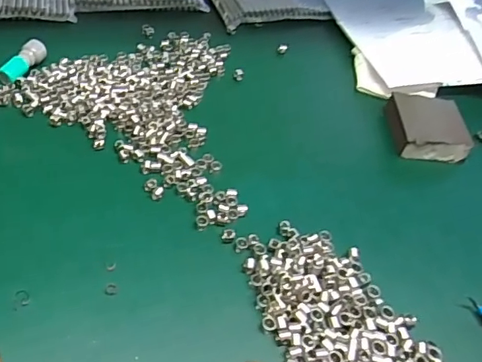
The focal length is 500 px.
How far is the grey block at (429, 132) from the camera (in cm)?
53.8
